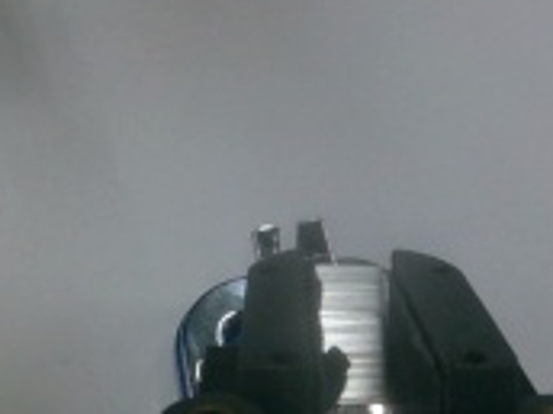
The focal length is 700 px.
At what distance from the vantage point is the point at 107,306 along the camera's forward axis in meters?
0.178

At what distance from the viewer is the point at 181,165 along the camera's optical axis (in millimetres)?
205

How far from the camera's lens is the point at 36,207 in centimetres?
19.7

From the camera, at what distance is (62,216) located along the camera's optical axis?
0.639 feet

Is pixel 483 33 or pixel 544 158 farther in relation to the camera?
pixel 483 33

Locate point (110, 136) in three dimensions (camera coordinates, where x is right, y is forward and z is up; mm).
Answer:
(-49, 212, 21)

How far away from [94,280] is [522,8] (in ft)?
0.549

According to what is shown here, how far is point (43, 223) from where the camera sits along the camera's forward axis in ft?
0.636

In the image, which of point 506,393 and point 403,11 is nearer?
point 506,393

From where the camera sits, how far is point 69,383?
0.166 metres

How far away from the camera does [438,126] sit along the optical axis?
0.692 ft

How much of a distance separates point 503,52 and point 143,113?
0.116 m

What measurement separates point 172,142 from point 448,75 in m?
0.089

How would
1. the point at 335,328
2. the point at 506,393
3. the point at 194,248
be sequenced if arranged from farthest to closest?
the point at 194,248 → the point at 335,328 → the point at 506,393

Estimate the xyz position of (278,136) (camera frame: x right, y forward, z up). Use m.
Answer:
(0.001, 0.210, 0.021)

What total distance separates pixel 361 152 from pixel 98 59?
9.2 cm

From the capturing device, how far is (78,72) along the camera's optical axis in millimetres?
229

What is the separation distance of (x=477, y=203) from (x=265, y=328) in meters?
0.126

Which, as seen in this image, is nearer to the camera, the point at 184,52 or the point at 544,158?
the point at 544,158

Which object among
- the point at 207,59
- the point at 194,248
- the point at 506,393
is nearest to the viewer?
the point at 506,393

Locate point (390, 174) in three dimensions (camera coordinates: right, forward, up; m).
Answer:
(0.033, 0.201, 0.009)

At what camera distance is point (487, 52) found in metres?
0.229

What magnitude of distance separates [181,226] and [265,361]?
4.74 inches
